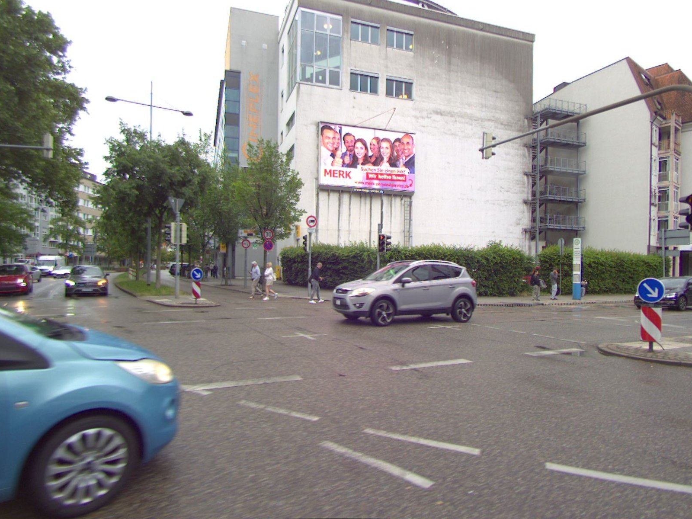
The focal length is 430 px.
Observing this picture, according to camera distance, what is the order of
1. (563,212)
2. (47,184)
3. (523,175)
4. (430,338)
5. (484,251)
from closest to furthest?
1. (430,338)
2. (484,251)
3. (47,184)
4. (523,175)
5. (563,212)

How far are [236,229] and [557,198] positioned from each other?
35.7m

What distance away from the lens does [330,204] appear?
126 ft

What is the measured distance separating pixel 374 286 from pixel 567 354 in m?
4.91

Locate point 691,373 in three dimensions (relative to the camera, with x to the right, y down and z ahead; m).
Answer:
(5.11, 1.63, 6.35)

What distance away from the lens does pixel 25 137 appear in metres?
18.8

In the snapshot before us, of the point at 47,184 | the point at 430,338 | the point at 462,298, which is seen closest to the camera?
the point at 430,338

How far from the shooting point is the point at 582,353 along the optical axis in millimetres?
7769

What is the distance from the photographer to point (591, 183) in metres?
45.3

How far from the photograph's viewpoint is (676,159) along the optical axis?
1701 inches

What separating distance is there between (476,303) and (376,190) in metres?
27.8

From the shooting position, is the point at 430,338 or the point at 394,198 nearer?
the point at 430,338

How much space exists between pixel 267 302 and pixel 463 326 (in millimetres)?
7908

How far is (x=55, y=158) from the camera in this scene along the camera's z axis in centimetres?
2496

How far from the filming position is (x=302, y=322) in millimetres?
10519

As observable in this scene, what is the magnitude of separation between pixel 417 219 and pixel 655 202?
23277mm

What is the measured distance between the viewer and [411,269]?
13.3 meters

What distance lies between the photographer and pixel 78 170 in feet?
92.2

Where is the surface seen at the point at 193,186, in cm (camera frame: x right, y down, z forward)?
(-741, -341, 2061)

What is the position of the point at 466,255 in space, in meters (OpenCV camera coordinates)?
(6.68, -0.20, 23.67)

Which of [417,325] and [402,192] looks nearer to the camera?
[417,325]

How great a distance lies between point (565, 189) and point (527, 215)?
6.65 meters
